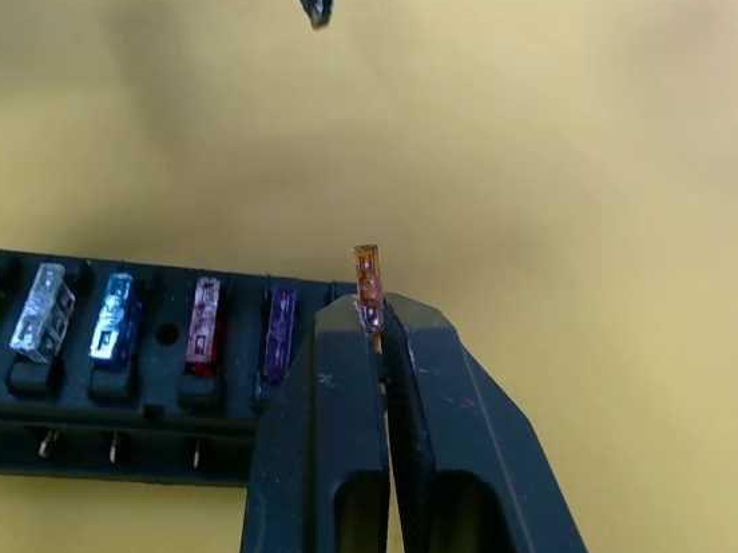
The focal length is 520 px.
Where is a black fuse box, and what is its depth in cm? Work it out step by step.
Position in the image: (150, 422)
Edges: (123, 479), (143, 265)
Apparent size = √((143 - 123)² + (479 - 265)²) = 215 px
Actual size ≈ 4.6 cm
Distance = focal length · actual size / apparent size = 520 · 4.6 / 215 = 11.1 cm
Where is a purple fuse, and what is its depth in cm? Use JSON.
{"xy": [284, 302], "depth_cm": 11.4}
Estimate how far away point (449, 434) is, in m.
0.062
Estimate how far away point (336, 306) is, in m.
0.093
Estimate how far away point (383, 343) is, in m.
0.087
